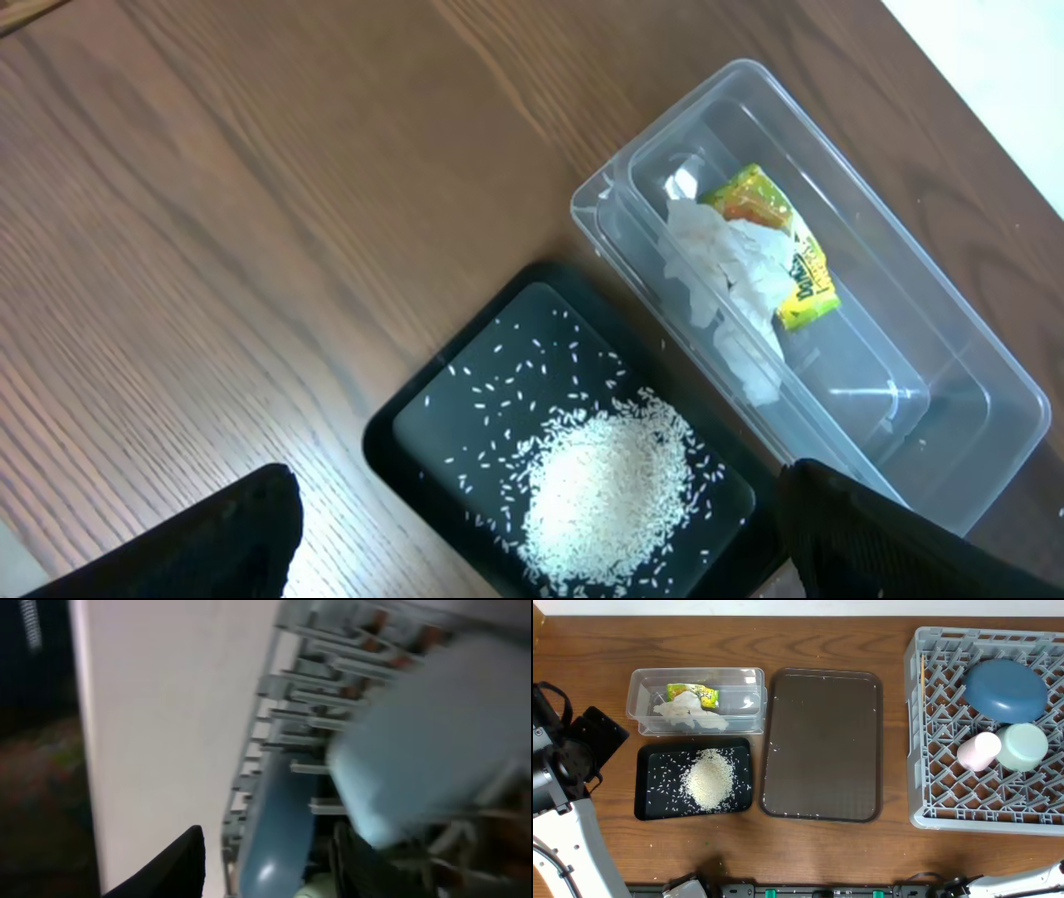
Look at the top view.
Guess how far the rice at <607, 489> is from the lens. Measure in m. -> 0.403 m
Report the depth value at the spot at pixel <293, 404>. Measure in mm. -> 380 mm
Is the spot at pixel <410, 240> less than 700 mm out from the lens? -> yes
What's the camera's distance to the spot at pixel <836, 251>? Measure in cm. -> 45.3 cm
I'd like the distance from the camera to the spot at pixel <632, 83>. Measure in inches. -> 17.8 in
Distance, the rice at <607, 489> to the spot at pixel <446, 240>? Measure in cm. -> 22.3 cm
